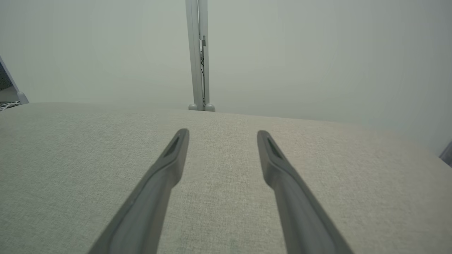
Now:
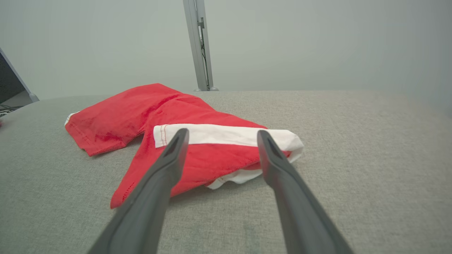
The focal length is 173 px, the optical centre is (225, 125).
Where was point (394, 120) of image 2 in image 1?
[391, 163]
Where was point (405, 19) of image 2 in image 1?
[401, 56]
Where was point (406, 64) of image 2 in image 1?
[400, 99]
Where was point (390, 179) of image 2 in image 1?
[387, 235]
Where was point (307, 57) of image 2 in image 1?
[304, 84]
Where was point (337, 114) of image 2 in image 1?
[334, 152]
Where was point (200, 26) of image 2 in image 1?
[201, 41]
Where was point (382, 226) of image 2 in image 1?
out of view
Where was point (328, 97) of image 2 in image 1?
[325, 130]
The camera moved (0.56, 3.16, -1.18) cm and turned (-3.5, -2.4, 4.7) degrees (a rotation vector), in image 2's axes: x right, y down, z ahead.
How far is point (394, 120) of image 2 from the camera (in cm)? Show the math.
Same point in image 1: (391, 163)
Lens distortion: too large to triangulate
Estimated depth ~ 27.1 cm
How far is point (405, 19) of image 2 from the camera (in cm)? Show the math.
Same point in image 1: (401, 56)
Lens distortion: too large to triangulate
Estimated depth ~ 48.5 cm
